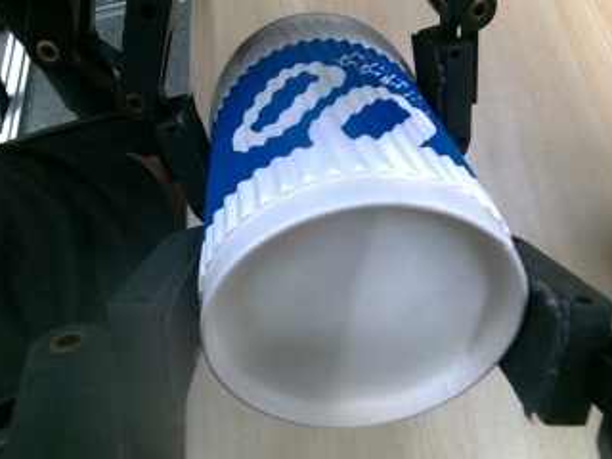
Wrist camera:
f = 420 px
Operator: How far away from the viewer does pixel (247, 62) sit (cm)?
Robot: Roughly 9.5cm
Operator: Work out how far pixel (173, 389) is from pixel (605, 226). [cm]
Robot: Roughly 17.5cm
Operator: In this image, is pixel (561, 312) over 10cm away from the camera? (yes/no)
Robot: No
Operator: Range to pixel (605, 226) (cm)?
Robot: Roughly 16.6cm
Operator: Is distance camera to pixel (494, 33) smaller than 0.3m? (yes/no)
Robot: Yes
